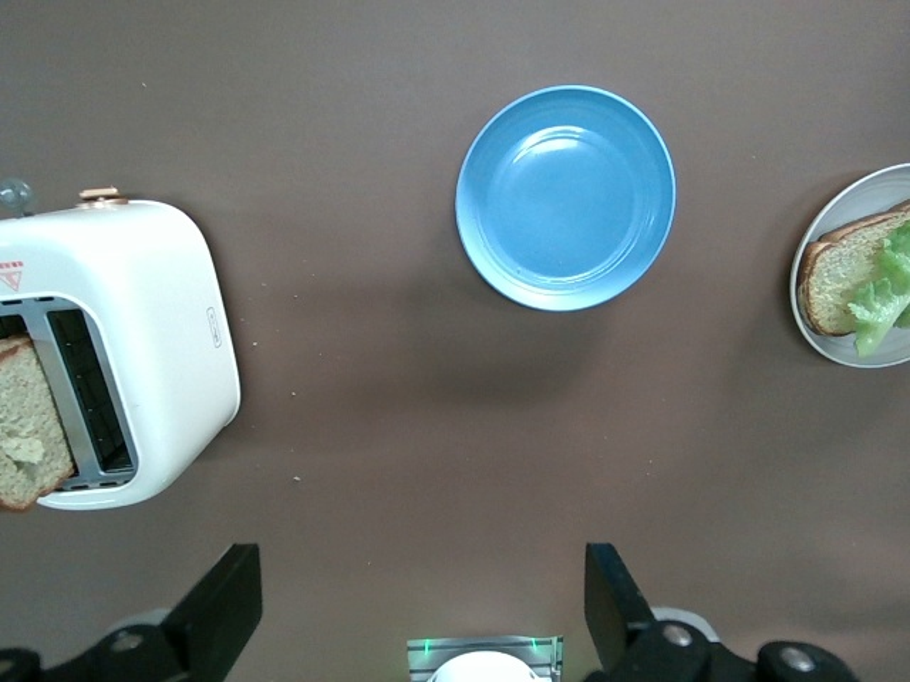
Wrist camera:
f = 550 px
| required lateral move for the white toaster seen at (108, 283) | left |
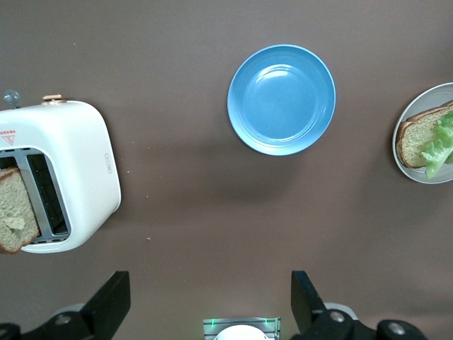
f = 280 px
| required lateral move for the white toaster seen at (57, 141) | left |
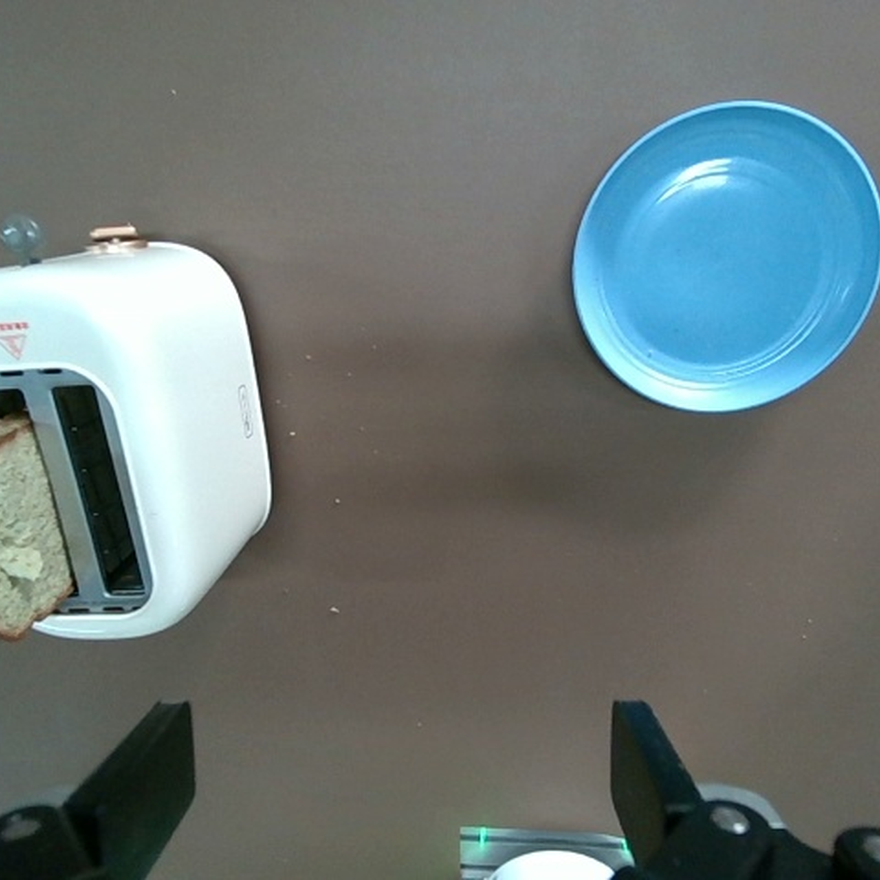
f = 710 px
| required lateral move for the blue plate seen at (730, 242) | right |
